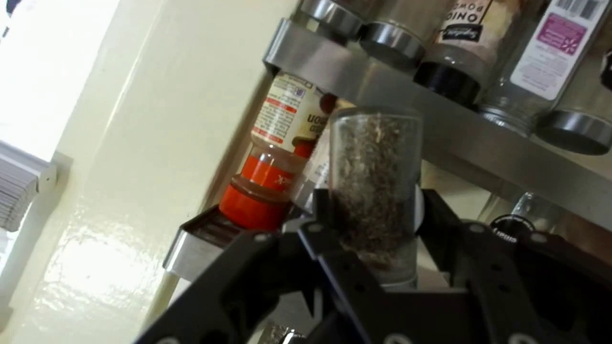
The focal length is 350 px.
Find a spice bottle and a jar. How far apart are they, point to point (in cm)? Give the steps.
Spice bottle: pixel (455, 68), depth ≈ 22.6 cm
Jar: pixel (377, 134), depth ≈ 14.8 cm
Difference in the image plane ≈ 8.3 cm
Depth difference = 22.6 - 14.8 = 7.8 cm
Distance = sqrt(difference in the image plane^2 + depth difference^2) = sqrt(8.3^2 + 7.8^2) = 11.4 cm
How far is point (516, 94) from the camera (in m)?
0.223
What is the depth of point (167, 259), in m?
0.194
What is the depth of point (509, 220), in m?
0.235
